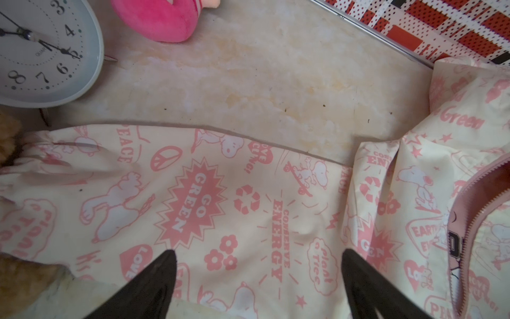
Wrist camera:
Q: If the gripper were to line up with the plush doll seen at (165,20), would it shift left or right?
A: left
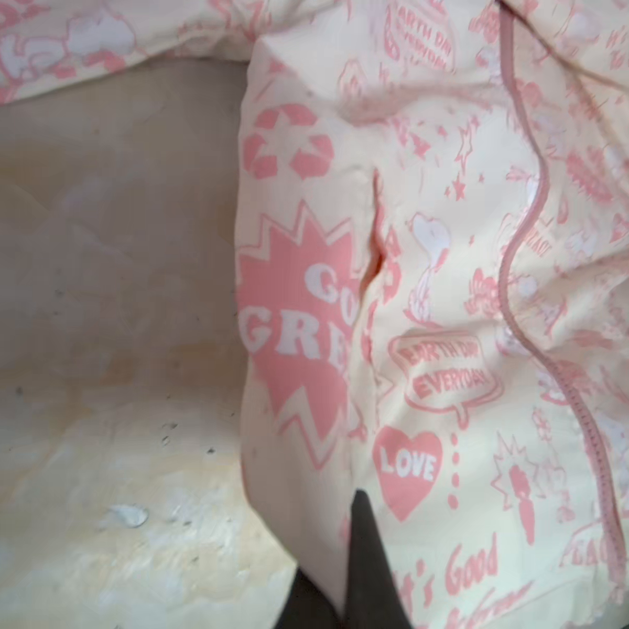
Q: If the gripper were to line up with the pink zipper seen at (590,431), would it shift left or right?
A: right
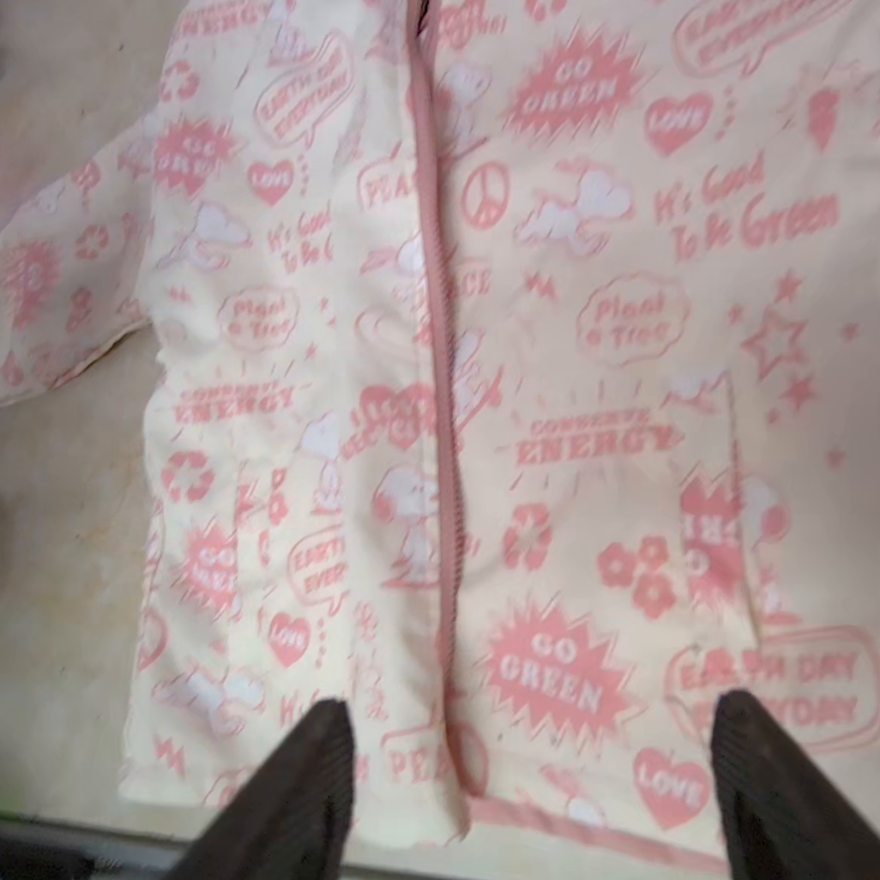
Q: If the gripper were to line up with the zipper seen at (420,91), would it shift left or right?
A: left
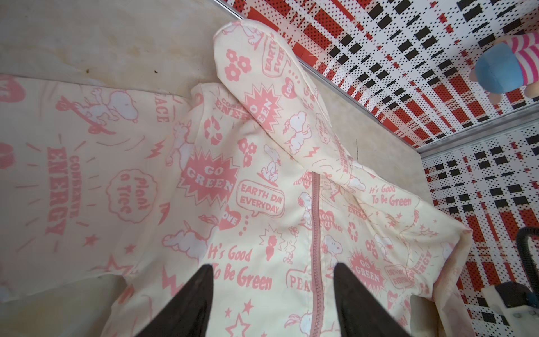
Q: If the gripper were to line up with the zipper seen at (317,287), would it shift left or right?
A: right
